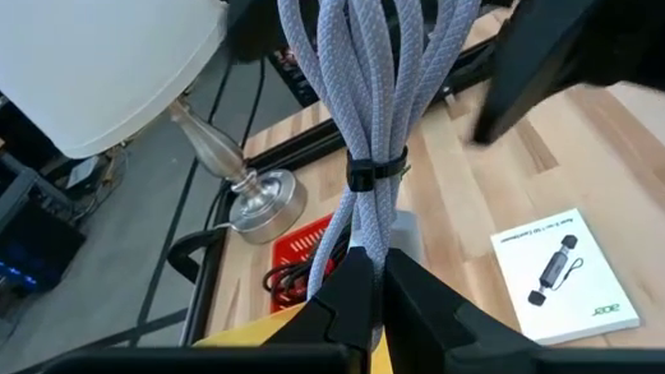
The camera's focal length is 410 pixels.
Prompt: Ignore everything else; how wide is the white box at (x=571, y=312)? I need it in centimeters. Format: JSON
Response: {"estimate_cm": 8.4}

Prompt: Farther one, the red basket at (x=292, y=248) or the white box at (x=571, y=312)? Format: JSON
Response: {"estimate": "red basket"}

